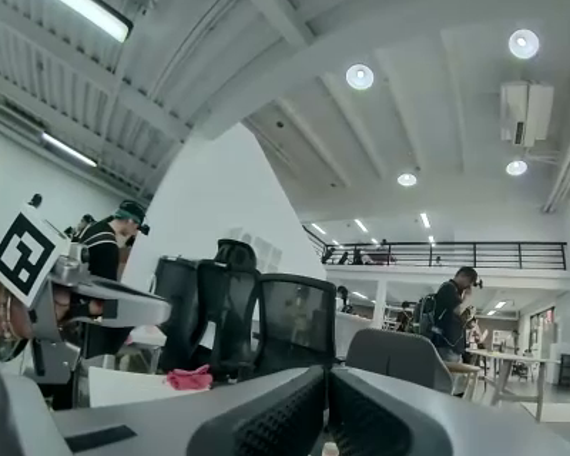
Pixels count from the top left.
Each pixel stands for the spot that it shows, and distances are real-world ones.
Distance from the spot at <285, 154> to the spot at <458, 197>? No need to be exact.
17 feet
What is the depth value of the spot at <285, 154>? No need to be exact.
22 feet
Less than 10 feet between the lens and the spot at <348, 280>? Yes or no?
no
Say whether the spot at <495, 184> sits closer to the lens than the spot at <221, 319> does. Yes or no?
no
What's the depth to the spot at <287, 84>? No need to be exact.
5 feet
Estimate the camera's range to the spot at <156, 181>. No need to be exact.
12 feet
